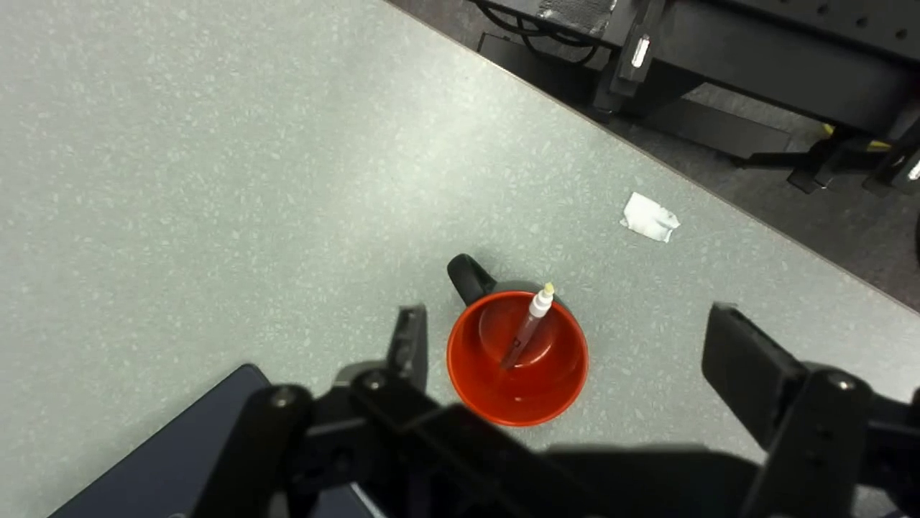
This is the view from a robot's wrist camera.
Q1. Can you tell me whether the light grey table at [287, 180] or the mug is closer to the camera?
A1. The mug

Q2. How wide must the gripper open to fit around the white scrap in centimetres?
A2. 2.5 cm

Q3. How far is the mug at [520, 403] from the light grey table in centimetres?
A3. 25.3 cm

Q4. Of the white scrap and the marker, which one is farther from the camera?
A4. The white scrap

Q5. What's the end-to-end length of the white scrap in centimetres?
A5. 3.9 cm

